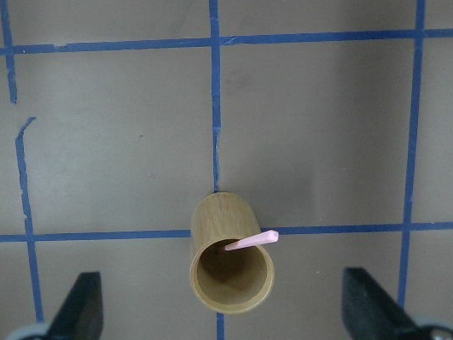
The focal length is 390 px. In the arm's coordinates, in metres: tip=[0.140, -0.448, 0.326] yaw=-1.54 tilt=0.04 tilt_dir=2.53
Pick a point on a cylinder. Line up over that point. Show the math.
Cylinder: pixel (233, 280)
Where the gripper would land: (206, 149)
Gap right in the image: about 0.026 m
Gap up in the image: about -0.130 m
Image right, in the arm's axes = (cos(yaw), sin(yaw)) = (cos(-1.54), sin(-1.54)) = (0.031, -1.000)
Image up, in the arm's axes = (-sin(yaw), cos(yaw)) = (1.000, 0.031)
Move = gap right * image right + gap up * image up = 0.026 * (0.031, -1.000) + (-0.130) * (1.000, 0.031) = (-0.129, -0.030) m
Target = tip + move = (0.140, -0.448) + (-0.129, -0.030) = (0.011, -0.478) m
Length of the move = sqrt((-0.129)^2 + (-0.030)^2) = 0.132 m
Lined up to begin with (within 0.02 m)? 0.132 >= 0.02, so no
